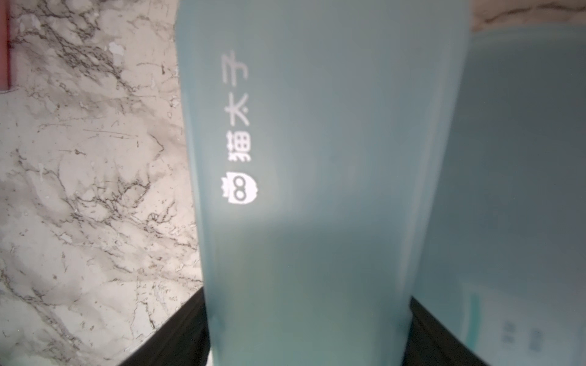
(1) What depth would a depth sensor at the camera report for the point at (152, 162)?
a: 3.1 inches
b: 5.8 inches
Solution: b
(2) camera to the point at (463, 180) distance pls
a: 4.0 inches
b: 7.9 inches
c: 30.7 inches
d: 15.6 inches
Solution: a
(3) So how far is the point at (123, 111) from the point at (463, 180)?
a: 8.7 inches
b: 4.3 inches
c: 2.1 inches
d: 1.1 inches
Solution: a
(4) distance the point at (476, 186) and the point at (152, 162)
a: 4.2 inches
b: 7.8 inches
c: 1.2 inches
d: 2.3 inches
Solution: b
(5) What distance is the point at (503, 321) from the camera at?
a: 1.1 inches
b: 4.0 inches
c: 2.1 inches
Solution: b
